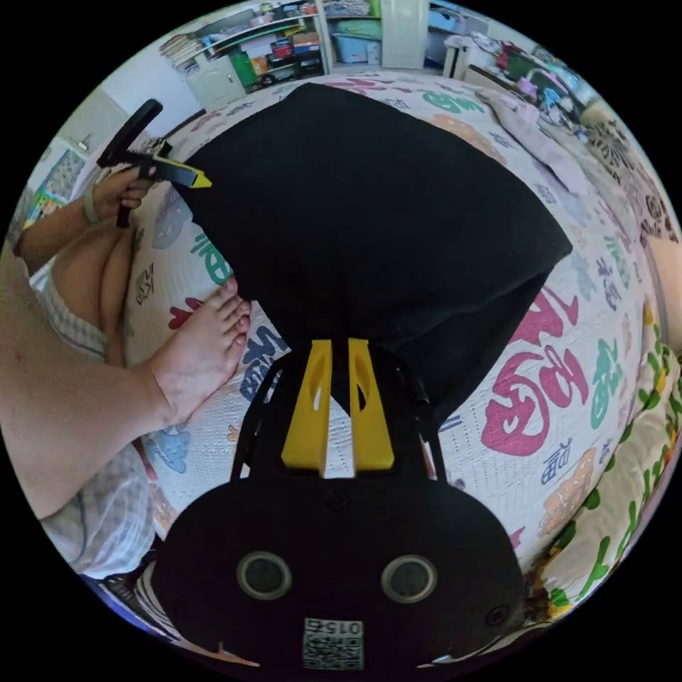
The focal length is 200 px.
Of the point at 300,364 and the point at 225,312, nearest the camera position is the point at 300,364.
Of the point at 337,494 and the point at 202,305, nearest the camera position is the point at 337,494.
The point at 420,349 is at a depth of 0.16 m.
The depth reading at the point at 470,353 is 0.15 m.
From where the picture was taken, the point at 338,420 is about 0.16 m away.
